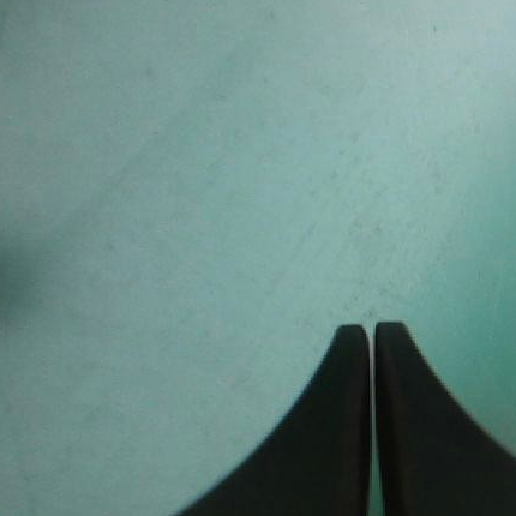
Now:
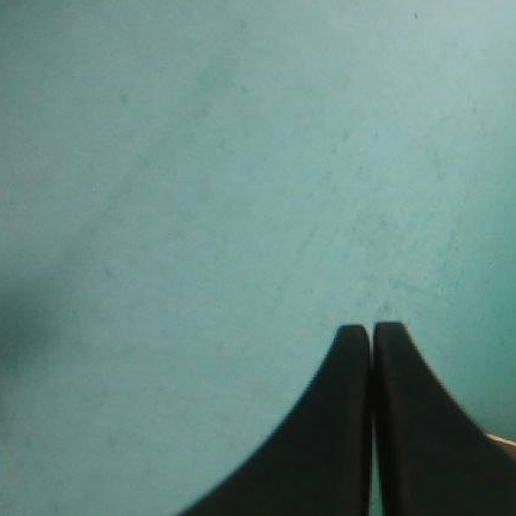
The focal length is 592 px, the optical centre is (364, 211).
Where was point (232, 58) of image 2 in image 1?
[257, 46]
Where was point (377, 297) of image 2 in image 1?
[363, 301]
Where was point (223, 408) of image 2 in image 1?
[203, 395]
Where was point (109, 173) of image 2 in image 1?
[125, 145]
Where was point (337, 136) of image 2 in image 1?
[347, 137]
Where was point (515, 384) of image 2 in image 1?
[480, 403]
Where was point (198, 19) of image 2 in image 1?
[231, 3]
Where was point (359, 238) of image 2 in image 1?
[354, 241]
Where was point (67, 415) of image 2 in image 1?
[51, 385]
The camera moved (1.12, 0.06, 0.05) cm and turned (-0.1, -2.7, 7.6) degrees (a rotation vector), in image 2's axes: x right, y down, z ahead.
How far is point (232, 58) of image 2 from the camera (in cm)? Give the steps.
Same point in image 1: (257, 46)
Lens distortion: small
Corrected for the turn = (257, 46) rotated by (0.1, 2.7, -7.6) degrees = (265, 60)
Disparity in x = 265 - 232 = 33 px
Pixels from centre = 265 - 364 = -99 px
Depth = (focal length × move right - pixels from centre × move ahead) / disparity = (592 × 1.12 - (-99) × 0.05) / 33 = (663.04 - (-4.95)) / 33 = 667.99 / 33 = 20.2 cm
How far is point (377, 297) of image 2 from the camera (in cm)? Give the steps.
Same point in image 1: (363, 301)
Lens distortion: small
Corrected for the turn = (363, 301) rotated by (0.1, 2.7, -7.6) degrees = (403, 298)
Disparity in x = 403 - 377 = 26 px
Pixels from centre = 403 - 364 = 39 px
Depth = (focal length × move right - pixels from centre × move ahead) / disparity = (592 × 1.12 - 39 × 0.05) / 26 = (663.04 - 1.95) / 26 = 661.09 / 26 = 25.4 cm
